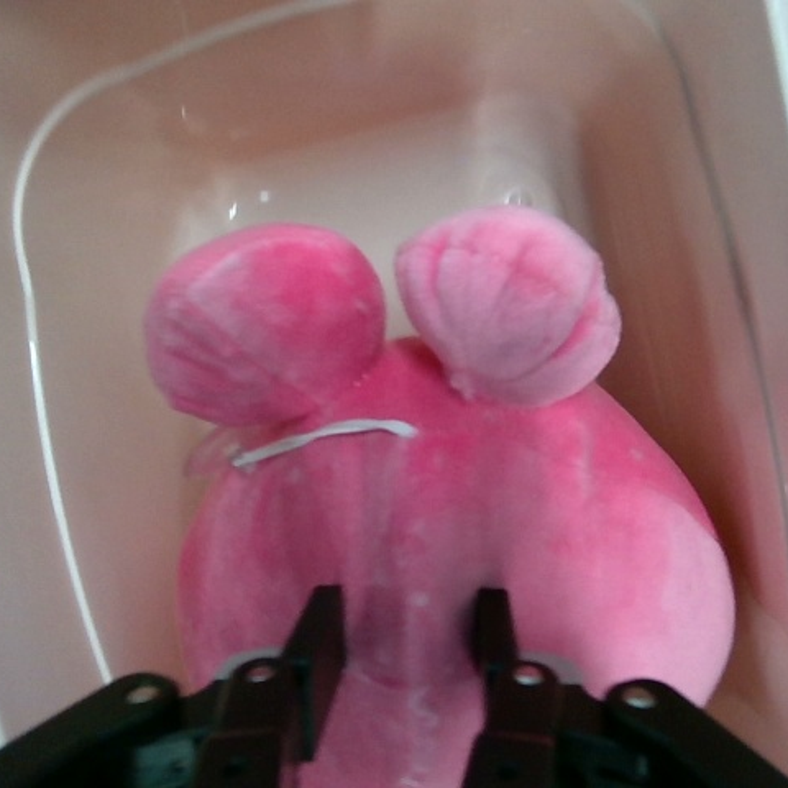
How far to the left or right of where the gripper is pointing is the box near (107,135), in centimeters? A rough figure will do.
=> 11 cm left.
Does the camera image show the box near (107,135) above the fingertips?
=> Yes.
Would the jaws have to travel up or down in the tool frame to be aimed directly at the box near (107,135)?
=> Up.
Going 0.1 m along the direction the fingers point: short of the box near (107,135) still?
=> No.
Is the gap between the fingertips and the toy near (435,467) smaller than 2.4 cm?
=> No.
